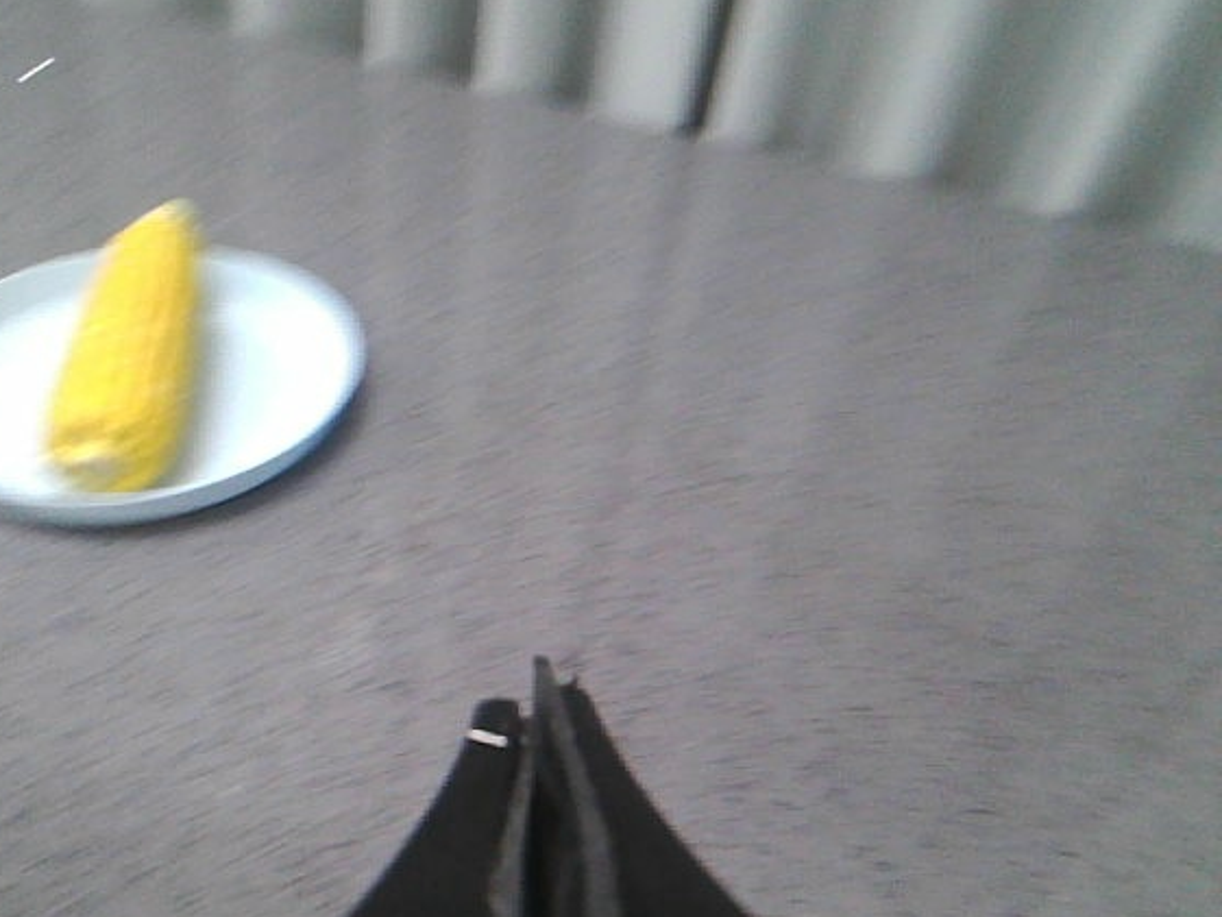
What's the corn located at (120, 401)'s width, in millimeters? That'd be about 50 millimeters.
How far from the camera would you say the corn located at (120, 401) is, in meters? It's roughly 0.404 meters from the lens.
